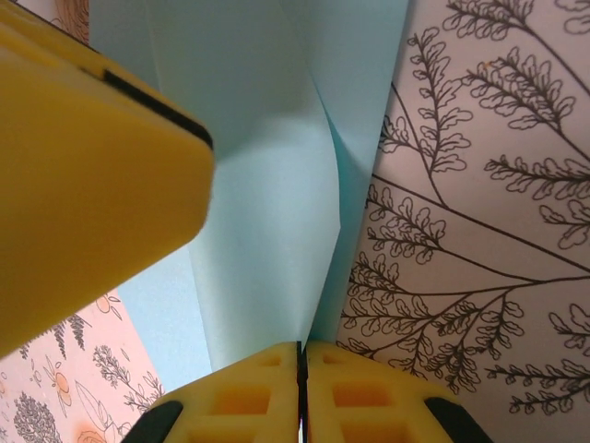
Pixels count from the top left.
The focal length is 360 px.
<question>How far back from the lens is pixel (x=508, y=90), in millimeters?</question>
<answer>Maybe 61 mm.</answer>
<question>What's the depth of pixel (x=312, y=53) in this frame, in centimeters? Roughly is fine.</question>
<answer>Approximately 8 cm.</answer>
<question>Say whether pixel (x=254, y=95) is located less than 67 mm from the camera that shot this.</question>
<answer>No</answer>
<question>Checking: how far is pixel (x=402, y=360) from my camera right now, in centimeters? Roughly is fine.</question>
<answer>Its depth is about 8 cm.</answer>
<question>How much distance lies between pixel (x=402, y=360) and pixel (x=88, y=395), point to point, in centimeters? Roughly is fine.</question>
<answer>I get 15 cm.</answer>
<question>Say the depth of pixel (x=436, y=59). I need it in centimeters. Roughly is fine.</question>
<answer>That's 7 cm.</answer>
